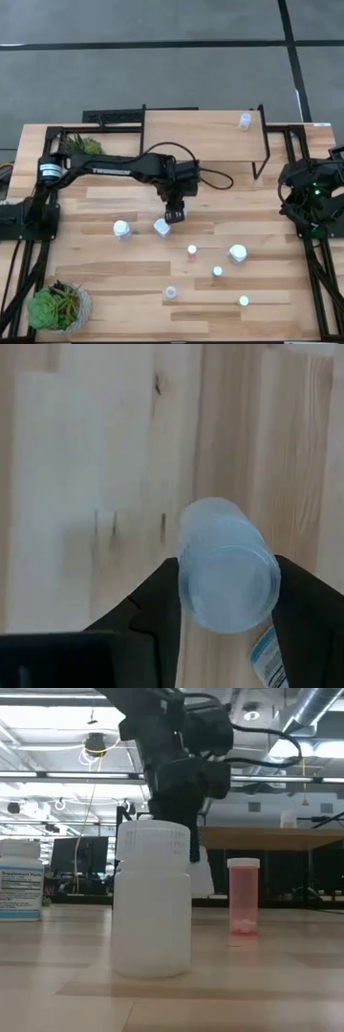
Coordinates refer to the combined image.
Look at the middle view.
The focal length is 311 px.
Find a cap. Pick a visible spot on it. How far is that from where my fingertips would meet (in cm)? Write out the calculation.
Where the fingertips would meet: at (221, 573), depth ≈ 11.0 cm
Cap: at (225, 578), depth ≈ 9.6 cm
Forward = object depth − fingertip depth = 9.6 − 11.0 = -1.4 cm
Right of the fingertips ≈ 0.0 cm
Down from the fingertips ≈ -0.1 cm
Distance = √(forward² + right² + down²) = √((-1.4)² + 0.0² + (-0.1)²) = 1.4 cm
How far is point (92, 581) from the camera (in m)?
0.171
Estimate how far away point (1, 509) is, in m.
0.163
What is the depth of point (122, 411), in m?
0.168
